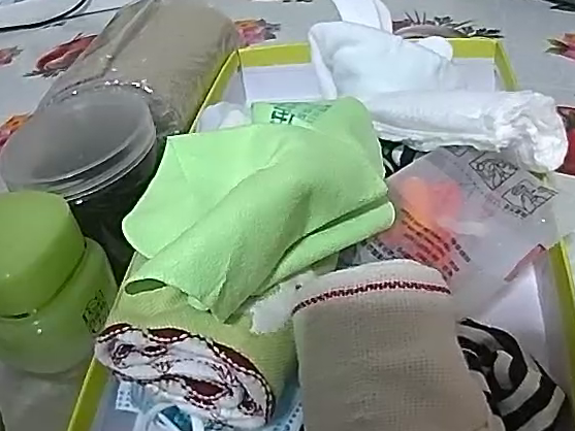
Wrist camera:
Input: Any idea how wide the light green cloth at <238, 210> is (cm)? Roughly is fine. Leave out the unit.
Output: 8
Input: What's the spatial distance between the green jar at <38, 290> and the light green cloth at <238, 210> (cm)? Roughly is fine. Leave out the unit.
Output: 9
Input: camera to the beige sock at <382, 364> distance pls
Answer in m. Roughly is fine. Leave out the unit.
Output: 0.15
